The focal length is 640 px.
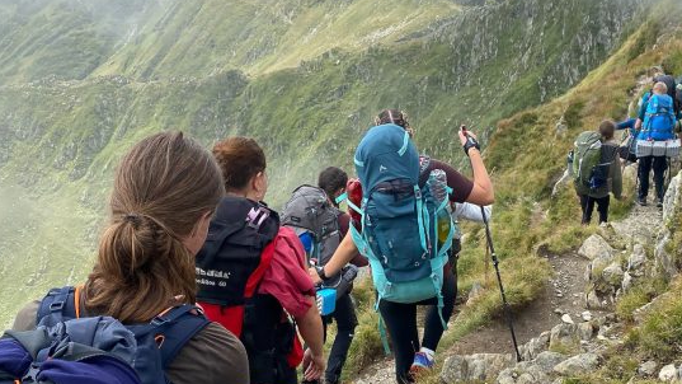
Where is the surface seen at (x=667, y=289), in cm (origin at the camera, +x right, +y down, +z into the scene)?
(509, 151, 943)

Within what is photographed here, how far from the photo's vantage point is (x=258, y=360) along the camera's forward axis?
5.17 metres

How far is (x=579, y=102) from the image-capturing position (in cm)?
3111

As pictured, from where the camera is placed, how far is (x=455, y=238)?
28.4 ft

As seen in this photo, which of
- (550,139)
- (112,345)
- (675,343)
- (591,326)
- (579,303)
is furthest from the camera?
(550,139)

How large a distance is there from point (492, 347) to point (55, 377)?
1005 centimetres

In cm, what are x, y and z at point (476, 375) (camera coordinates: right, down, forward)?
(199, 268, 900)

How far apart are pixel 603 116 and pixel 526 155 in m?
3.95

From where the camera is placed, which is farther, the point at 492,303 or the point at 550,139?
the point at 550,139

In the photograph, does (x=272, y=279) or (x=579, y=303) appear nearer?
(x=272, y=279)

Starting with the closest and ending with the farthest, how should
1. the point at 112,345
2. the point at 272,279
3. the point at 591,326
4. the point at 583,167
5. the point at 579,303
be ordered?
the point at 112,345 → the point at 272,279 → the point at 591,326 → the point at 579,303 → the point at 583,167

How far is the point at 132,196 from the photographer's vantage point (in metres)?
3.50

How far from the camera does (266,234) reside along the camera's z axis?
4973 mm

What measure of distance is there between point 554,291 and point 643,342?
18.7 ft

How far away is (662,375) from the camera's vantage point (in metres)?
6.76

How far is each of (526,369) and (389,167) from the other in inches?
147

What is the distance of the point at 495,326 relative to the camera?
1228 centimetres

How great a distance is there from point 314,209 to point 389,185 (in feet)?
8.05

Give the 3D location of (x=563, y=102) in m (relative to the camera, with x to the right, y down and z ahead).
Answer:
(12.63, -5.06, 35.67)

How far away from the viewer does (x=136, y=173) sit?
3539mm

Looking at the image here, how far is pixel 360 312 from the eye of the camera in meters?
18.2

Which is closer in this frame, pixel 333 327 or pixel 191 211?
pixel 191 211

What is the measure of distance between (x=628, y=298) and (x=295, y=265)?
7.03 m
